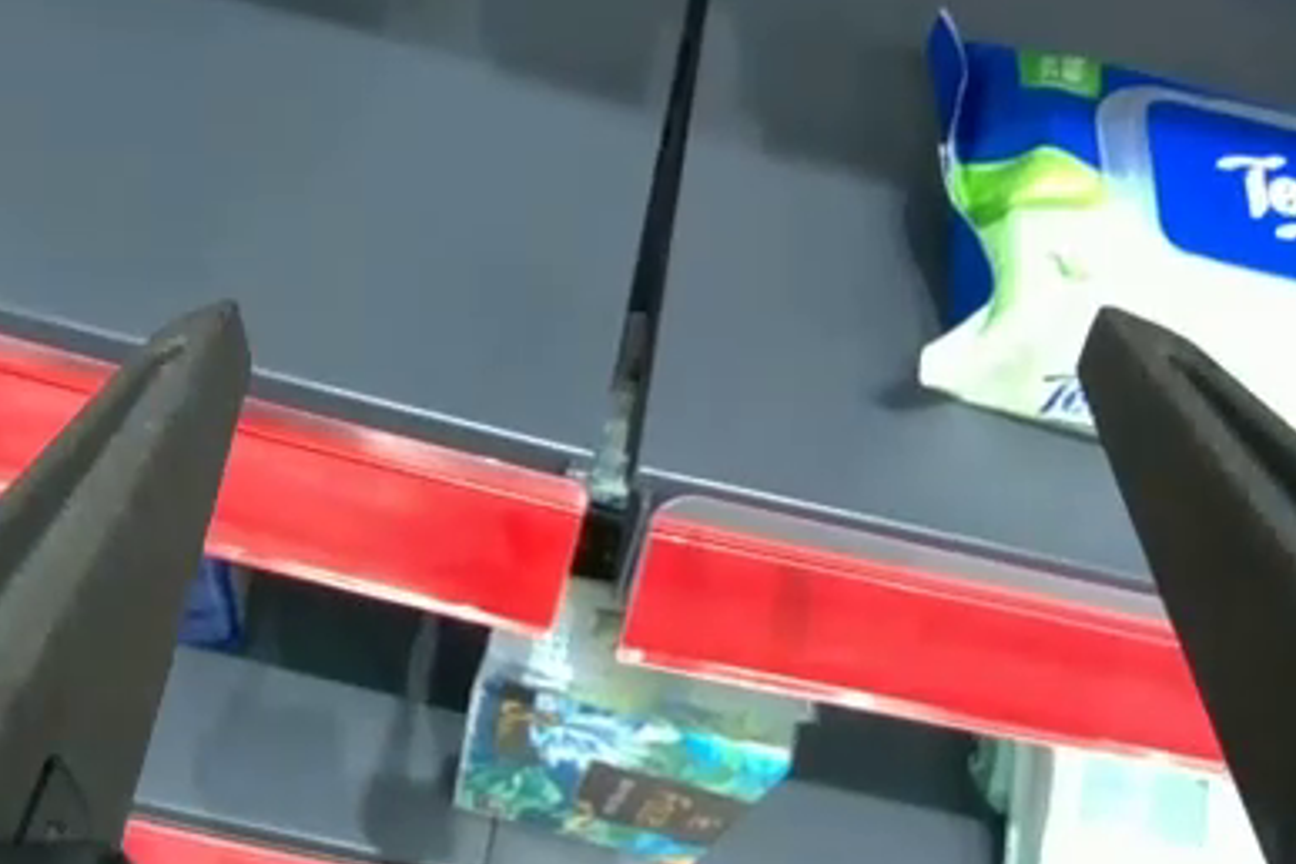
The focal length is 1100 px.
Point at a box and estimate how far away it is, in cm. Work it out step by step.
Pixel: (621, 758)
Endpoints: (476, 681), (789, 768)
Apparent span = √((789 - 476)² + (768 - 681)²) = 325 px
True span ≈ 13.5 cm
Depth = focal length × true span / apparent span = 1100 × 13.5 / 325 = 45.7 cm
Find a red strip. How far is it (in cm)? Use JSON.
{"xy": [895, 641], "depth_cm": 26.1}
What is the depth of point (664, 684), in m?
0.44
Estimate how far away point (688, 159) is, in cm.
32.7
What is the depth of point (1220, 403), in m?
0.10
